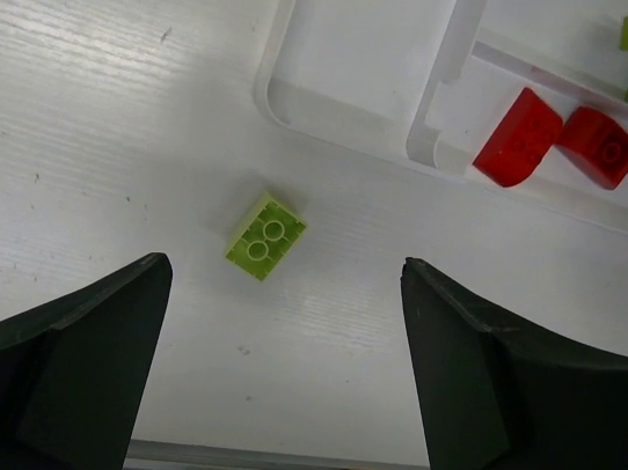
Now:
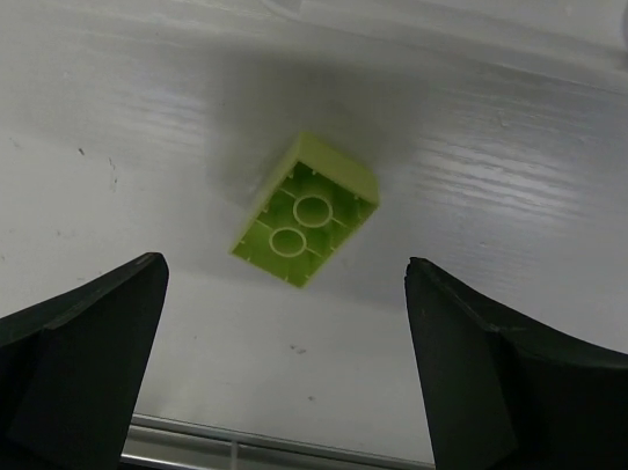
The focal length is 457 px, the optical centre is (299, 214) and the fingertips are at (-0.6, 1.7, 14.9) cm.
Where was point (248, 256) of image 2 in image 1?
[234, 259]
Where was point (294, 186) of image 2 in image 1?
[264, 216]
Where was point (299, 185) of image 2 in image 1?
[267, 216]
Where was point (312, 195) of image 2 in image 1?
[274, 221]
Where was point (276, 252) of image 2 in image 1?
[250, 258]
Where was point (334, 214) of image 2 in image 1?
[284, 233]
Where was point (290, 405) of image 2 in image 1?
[232, 408]
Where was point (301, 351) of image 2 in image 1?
[246, 352]
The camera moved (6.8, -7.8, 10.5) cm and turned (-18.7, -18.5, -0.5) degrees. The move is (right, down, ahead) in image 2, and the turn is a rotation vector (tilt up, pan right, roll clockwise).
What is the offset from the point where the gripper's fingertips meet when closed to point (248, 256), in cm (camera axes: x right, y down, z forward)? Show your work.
Match in image 1: (234, 259)
Lens distortion: small
Without the rotation = (234, 259) rotated by (18.7, 18.5, 0.5) degrees = (385, 106)
Disparity in y = 106 - 256 = -150 px
Pixels from centre = 106 - 214 = -108 px
Depth = (focal length × move down - pixels from centre × move ahead) / disparity = (457 × (-7.8) - (-108) × 10.5) / (-150) = (-3564.6 - (-1134)) / (-150) = -2430.6 / (-150) = 16.2 cm
Right of the camera = (x - centre x) × depth / focal length = (248 - 299) × 16.2 / 457 = -1.8 cm
Down from the camera = (y - centre y) × depth / focal length = (256 - 214) × 16.2 / 457 = 1.5 cm
From the fingertips = (right, down, depth) - fingertips = (-1.8, 1.5, 16.2) - (-0.6, 1.7, 14.9) = (-1.2, -0.2, 1.3) cm
Is that point where the fingertips would close? maybe
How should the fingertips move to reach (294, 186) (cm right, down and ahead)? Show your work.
Match in image 1: (264, 216)
Lens distortion: small
Without the rotation = (264, 216) rotated by (18.7, 18.5, 0.5) degrees = (418, 58)
Disparity in y = 58 - 186 = -128 px
Pixels from centre = 58 - 214 = -156 px
Depth = (focal length × move down - pixels from centre × move ahead) / disparity = (457 × (-7.8) - (-156) × 10.5) / (-128) = (-3564.6 - (-1638)) / (-128) = -1926.6 / (-128) = 15.1 cm
Right of the camera = (x - centre x) × depth / focal length = (294 - 299) × 15.1 / 457 = -0.2 cm
Down from the camera = (y - centre y) × depth / focal length = (186 - 214) × 15.1 / 457 = -0.9 cm
From the fingertips = (right, down, depth) - fingertips = (-0.2, -0.9, 15.1) - (-0.6, 1.7, 14.9) = (0.4, -2.6, 0.2) cm
Is that point where the fingertips would close? no
